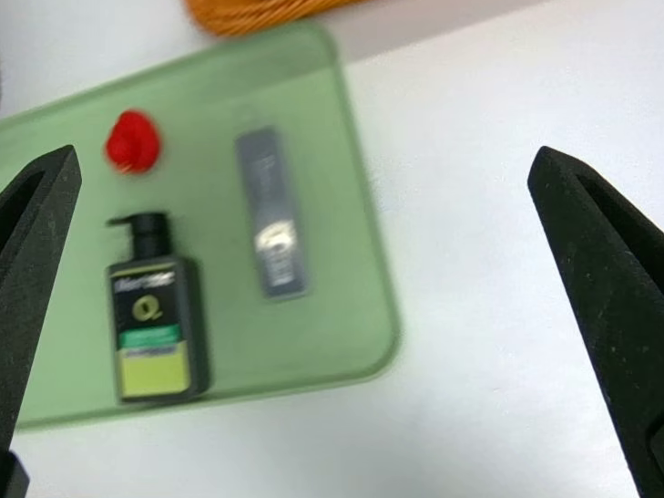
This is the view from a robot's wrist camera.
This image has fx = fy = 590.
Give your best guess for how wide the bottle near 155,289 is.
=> The width across the bottle near 155,289 works out to 6.5 cm.
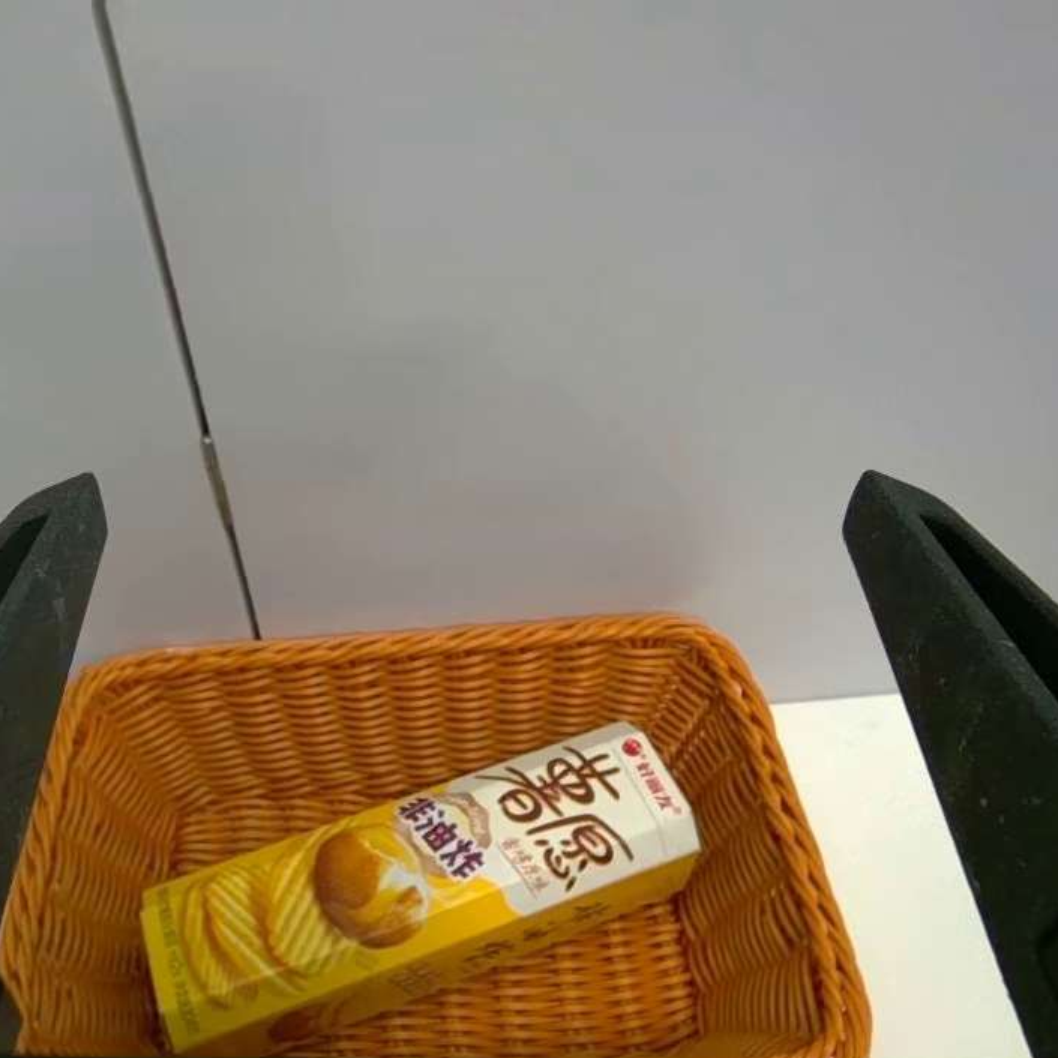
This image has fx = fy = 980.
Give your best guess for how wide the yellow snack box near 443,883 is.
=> The width across the yellow snack box near 443,883 works out to 7.4 cm.
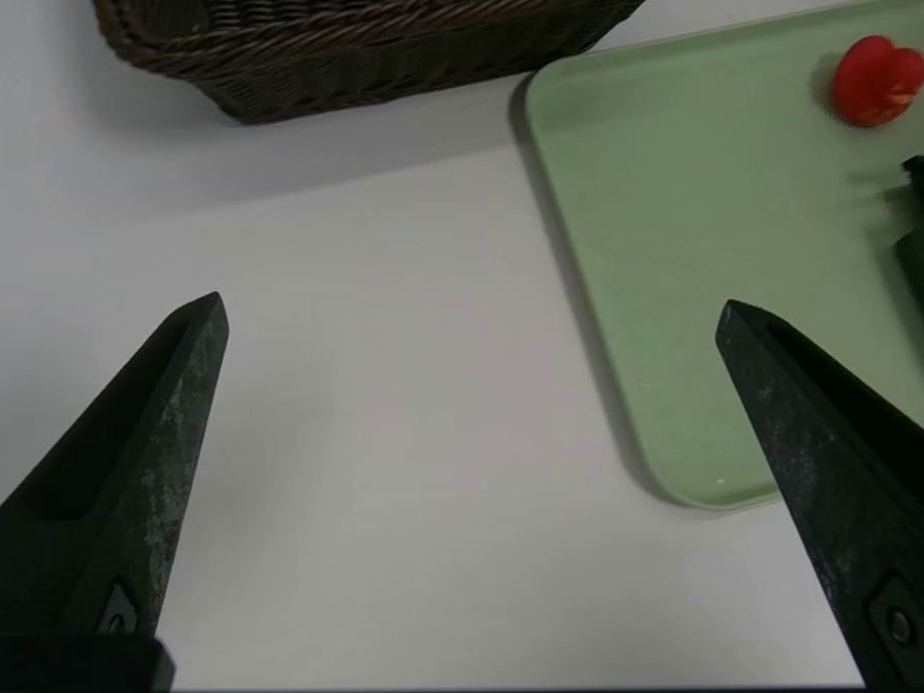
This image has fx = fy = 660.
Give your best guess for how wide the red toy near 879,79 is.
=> The width across the red toy near 879,79 works out to 4.3 cm.
